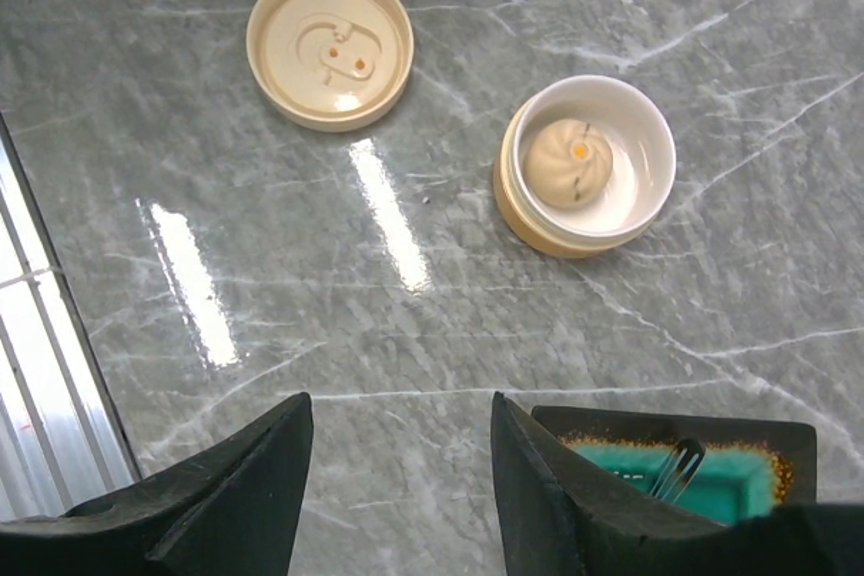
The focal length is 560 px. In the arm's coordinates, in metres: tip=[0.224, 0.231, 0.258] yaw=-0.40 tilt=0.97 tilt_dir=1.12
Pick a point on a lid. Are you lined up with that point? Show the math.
Lid: pixel (330, 60)
Spot straight below the gripper: (388, 398)
Offset right in the image ≈ -0.045 m
Offset up in the image ≈ 0.243 m
Image right, in the arm's axes = (cos(yaw), sin(yaw)) = (cos(-0.40), sin(-0.40)) = (0.921, -0.389)
Image up, in the arm's axes = (-sin(yaw), cos(yaw)) = (0.389, 0.921)
Move = offset right · image right + offset up · image up = -0.045 · (0.921, -0.389) + 0.243 · (0.389, 0.921) = (0.053, 0.241) m
New position = tip + move = (0.224, 0.231) + (0.053, 0.241) = (0.277, 0.472) m
Distance to move = √(0.053² + 0.241²) = 0.247 m
Lined up (within 0.02 m)? 0.247 ≥ 0.02, so no
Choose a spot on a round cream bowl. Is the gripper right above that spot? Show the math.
Round cream bowl: pixel (625, 114)
Spot straight below the gripper: (388, 398)
Offset right in the image ≈ 0.159 m
Offset up in the image ≈ 0.192 m
Image right, in the arm's axes = (cos(yaw), sin(yaw)) = (cos(-0.40), sin(-0.40)) = (0.921, -0.389)
Image up, in the arm's axes = (-sin(yaw), cos(yaw)) = (0.389, 0.921)
Move = offset right · image right + offset up · image up = 0.159 · (0.921, -0.389) + 0.192 · (0.389, 0.921) = (0.221, 0.115) m
New position = tip + move = (0.224, 0.231) + (0.221, 0.115) = (0.445, 0.346) m
Distance to move = √(0.221² + 0.115²) = 0.249 m
Lined up (within 0.02 m)? 0.249 ≥ 0.02, so no
